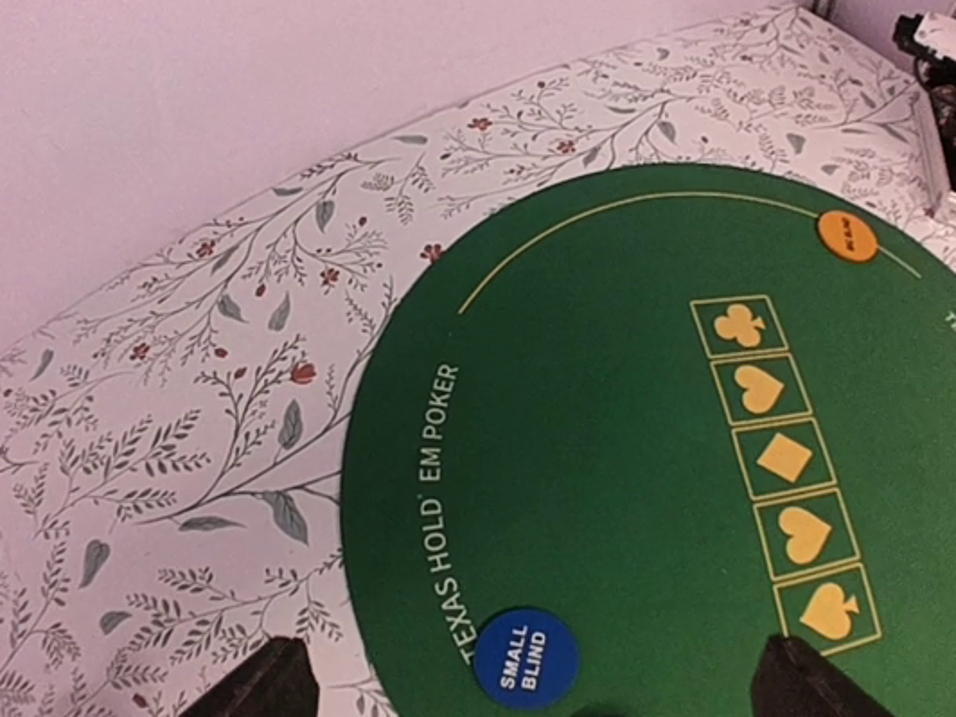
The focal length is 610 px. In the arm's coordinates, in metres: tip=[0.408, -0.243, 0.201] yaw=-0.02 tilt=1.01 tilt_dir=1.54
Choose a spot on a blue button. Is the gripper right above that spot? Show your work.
Blue button: pixel (527, 658)
Going straight down, the gripper lands at: (523, 698)
Error right in the image ≈ 0.002 m
Error up in the image ≈ 0.020 m
Image right, in the arm's axes = (cos(yaw), sin(yaw)) = (cos(-0.02), sin(-0.02)) = (1.000, -0.020)
Image up, in the arm's axes = (-sin(yaw), cos(yaw)) = (0.020, 1.000)
Move = error right * image right + error up * image up = 0.002 * (1.000, -0.020) + 0.020 * (0.020, 1.000) = (0.002, 0.020) m
Goal = tip + move = (0.408, -0.243) + (0.002, 0.020) = (0.410, -0.223) m
Length of the move = sqrt(0.002^2 + 0.020^2) = 0.02010 m
Lined up (within 0.02 m)? 0.02010 >= 0.02, so no
